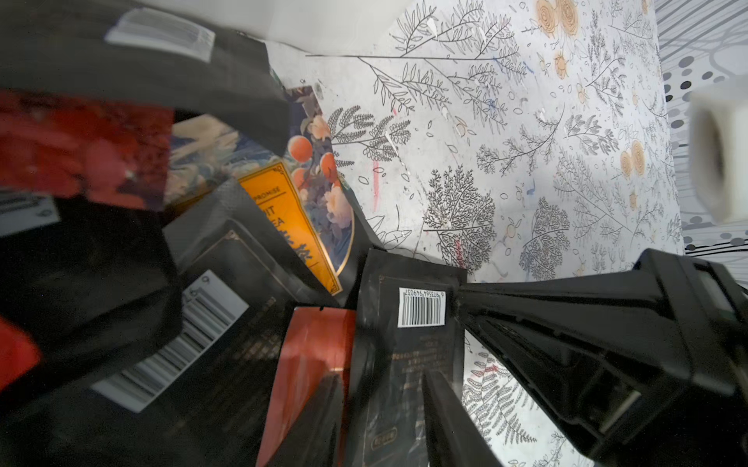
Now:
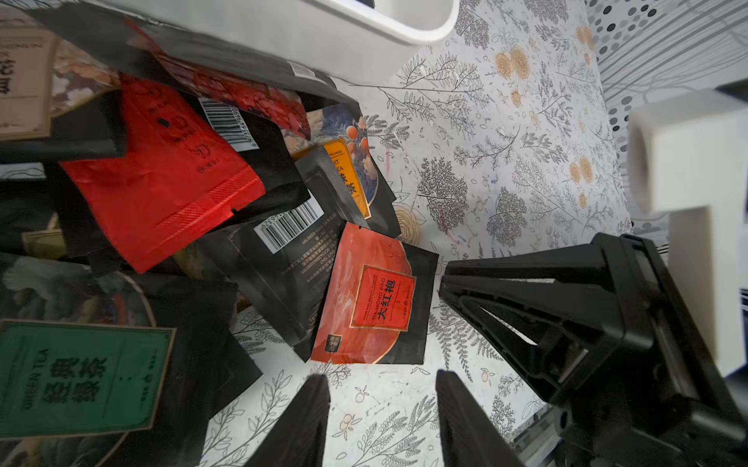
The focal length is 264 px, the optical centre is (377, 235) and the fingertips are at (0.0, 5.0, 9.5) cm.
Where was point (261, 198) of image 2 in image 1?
[72, 344]
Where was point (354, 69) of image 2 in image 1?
[306, 28]
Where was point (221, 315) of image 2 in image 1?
out of view
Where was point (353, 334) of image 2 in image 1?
out of view
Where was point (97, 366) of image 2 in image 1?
out of view
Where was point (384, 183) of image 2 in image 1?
[363, 227]
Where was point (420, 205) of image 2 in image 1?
[427, 246]
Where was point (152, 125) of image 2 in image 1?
out of view
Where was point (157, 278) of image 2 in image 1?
out of view
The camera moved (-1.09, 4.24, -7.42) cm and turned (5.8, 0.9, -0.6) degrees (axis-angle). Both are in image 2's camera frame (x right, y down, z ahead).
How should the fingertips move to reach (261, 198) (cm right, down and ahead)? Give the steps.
Match in image 1: (72, 344)
Lens distortion: small
Corrected for the turn = (72, 344) rotated by (-5.8, -0.9, 0.6) degrees = (45, 376)
Shift in x = 45 - 261 = -216 px
Pixels from centre = 45 - 377 = -332 px
Depth = (focal length * move right - pixels from centre * move ahead) / shift = (264 * (-1.09) - (-332) * (-7.42)) / (-216) = (-287.76 - 2463.44) / (-216) = -2751.2 / (-216) = 12.7 cm
Right of the camera: about -5.6 cm
Down from the camera: about -1.6 cm
Offset = (right, down, depth) - fingertips = (-5.6, -1.6, 12.7) - (0.0, 5.0, 9.5) = (-5.6, -6.6, 3.2) cm
Between the fingers? no
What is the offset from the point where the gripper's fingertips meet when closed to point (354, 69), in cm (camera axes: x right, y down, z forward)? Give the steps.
Match in image 1: (306, 28)
Lens distortion: small
Corrected for the turn = (306, 28) rotated by (-5.8, -0.9, 0.6) degrees = (309, 67)
Shift in x = 309 - 354 = -45 px
Pixels from centre = 309 - 377 = -68 px
Depth = (focal length * move right - pixels from centre * move ahead) / shift = (264 * (-1.09) - (-68) * (-7.42)) / (-45) = (-287.76 - 504.56) / (-45) = -792.32 / (-45) = 17.6 cm
Right of the camera: about -1.6 cm
Down from the camera: about -10.4 cm
Offset = (right, down, depth) - fingertips = (-1.6, -10.4, 17.6) - (0.0, 5.0, 9.5) = (-1.6, -15.4, 8.1) cm
Between the fingers? no
